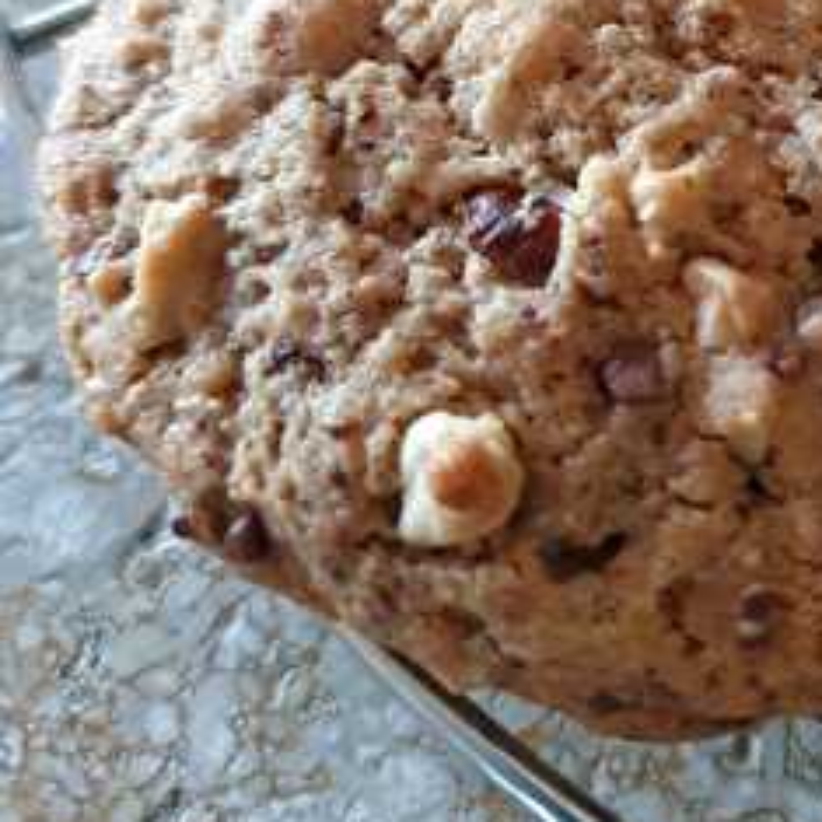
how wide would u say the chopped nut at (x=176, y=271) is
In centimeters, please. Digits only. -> 0.6
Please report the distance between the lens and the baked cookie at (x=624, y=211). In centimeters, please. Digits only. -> 21.5
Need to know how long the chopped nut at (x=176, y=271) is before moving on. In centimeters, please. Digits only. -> 1.1
